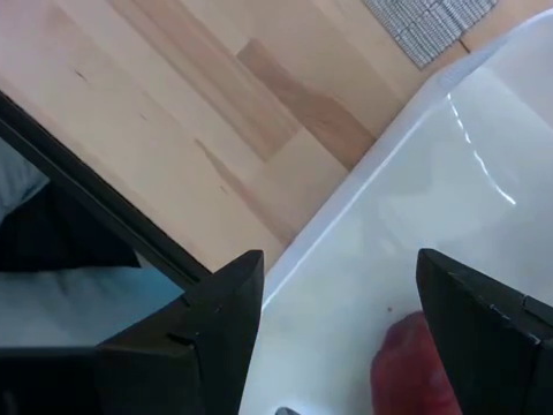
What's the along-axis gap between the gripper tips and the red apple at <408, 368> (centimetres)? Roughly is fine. 4 centimetres
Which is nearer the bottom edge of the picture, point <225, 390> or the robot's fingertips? point <225, 390>
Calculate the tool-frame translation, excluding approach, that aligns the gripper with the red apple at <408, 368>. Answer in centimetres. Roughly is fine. right 3 centimetres and down 8 centimetres
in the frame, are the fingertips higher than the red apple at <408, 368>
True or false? true
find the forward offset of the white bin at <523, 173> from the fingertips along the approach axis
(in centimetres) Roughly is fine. 10 centimetres
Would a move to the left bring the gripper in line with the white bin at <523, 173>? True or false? false
